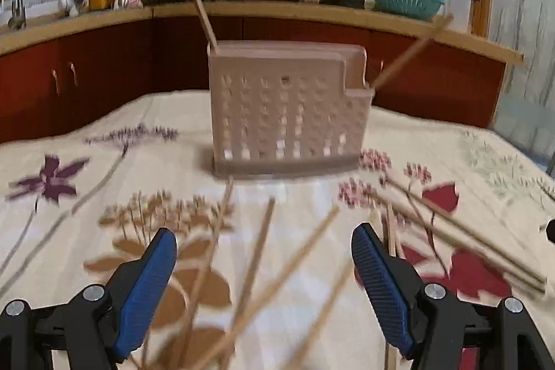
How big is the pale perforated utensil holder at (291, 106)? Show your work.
Actual span ≈ 15.7 cm
Edges: (291, 42), (292, 176)
Apparent span = √((292 - 291)² + (176 - 42)²) = 134 px
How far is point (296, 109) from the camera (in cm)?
30.9
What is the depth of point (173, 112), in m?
0.561
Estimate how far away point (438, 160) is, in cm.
40.2
